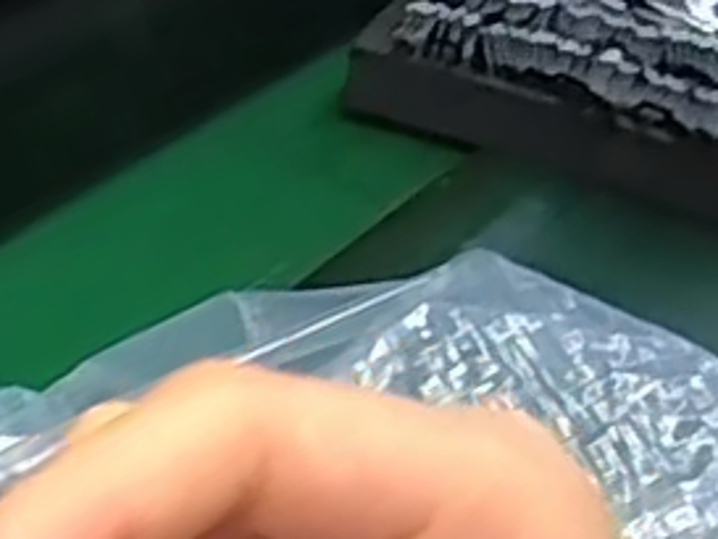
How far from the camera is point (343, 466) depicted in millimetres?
148

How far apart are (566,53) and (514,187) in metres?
0.076

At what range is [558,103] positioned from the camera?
28.21 inches

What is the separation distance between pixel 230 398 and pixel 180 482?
0.036 feet

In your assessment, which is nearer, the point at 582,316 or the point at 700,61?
the point at 582,316

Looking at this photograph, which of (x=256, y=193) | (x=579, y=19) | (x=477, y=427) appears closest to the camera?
(x=477, y=427)

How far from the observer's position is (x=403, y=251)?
677 millimetres

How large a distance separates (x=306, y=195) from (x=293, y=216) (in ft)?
0.060

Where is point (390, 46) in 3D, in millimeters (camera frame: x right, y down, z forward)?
(16, -111, 737)

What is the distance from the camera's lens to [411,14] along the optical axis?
768mm

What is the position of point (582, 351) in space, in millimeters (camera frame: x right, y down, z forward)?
(49, 18, 320)

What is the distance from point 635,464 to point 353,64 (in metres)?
0.494

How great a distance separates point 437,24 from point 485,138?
0.205 feet

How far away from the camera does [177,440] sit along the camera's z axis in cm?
14.0

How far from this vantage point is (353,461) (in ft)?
0.485

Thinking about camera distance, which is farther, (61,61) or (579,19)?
(61,61)

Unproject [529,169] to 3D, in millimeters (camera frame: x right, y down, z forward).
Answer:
(86, -50, 739)

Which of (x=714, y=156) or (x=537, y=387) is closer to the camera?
(x=537, y=387)

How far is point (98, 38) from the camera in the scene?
97.8 cm

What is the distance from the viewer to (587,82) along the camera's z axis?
2.356 feet

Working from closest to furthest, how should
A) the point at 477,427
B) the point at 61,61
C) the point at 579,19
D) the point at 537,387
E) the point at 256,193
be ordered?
1. the point at 477,427
2. the point at 537,387
3. the point at 256,193
4. the point at 579,19
5. the point at 61,61

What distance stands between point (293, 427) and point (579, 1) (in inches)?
27.16

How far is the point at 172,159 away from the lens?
69.8 centimetres
